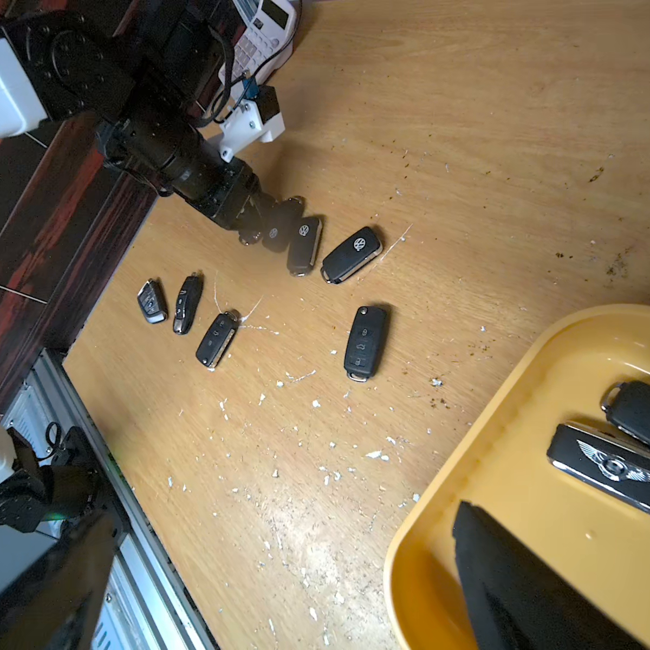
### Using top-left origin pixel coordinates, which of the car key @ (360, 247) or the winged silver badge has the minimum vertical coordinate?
the car key

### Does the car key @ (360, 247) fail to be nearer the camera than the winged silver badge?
yes

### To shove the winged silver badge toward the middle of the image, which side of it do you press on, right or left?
right

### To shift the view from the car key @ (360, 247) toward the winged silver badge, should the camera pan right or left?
right

